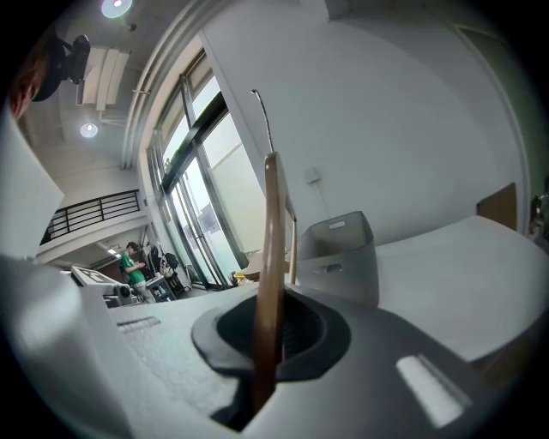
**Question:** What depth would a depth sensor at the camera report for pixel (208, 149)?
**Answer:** 1.64m

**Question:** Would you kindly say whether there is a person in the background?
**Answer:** Yes, someone in a green top is in the background on the left.

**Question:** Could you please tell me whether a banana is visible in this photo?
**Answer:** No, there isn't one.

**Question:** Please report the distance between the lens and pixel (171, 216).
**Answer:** 2.75m

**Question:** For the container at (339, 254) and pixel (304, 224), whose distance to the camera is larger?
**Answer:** Pixel (304, 224)

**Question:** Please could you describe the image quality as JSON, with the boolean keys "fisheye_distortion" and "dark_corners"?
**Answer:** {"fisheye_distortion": true, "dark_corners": true}

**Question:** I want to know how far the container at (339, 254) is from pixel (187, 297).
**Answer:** 3.71m

